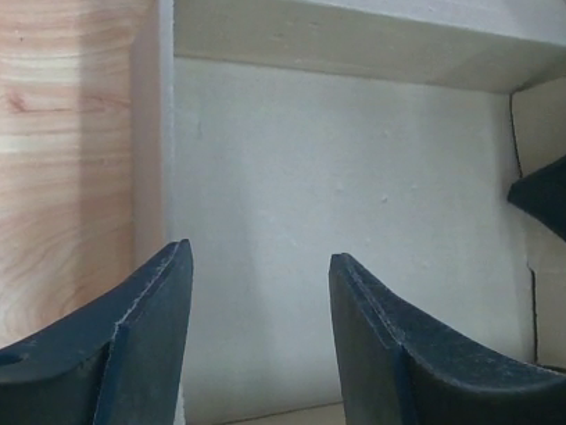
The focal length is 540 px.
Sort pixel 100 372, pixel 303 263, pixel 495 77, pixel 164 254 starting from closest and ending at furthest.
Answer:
pixel 100 372
pixel 164 254
pixel 303 263
pixel 495 77

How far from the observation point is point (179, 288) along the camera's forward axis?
133 millimetres

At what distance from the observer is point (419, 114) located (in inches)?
13.02

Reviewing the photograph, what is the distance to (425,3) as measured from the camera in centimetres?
27.1

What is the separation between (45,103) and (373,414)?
205mm

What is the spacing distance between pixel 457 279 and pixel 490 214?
0.051 meters

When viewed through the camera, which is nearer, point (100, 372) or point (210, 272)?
point (100, 372)

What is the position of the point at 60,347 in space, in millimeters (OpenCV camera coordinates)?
(-33, 20, 78)

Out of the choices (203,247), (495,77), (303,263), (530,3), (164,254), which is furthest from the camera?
(495,77)

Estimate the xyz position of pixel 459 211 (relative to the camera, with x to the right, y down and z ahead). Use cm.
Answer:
(10.8, -0.1, 33.6)

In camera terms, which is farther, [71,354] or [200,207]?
[200,207]

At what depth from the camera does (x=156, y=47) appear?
7.72 inches

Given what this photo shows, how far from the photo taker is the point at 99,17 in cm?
24.9

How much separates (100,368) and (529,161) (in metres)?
0.339

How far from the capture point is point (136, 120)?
23.7cm

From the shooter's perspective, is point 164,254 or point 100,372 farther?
point 164,254

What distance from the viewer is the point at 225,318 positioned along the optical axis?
262 mm

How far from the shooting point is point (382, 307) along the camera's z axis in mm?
102

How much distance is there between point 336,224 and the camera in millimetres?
295

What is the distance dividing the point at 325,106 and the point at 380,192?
0.191ft

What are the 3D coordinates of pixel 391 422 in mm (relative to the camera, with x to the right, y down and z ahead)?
(15, 30, 79)

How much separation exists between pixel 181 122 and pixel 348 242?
11.0 centimetres

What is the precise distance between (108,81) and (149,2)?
0.047 m
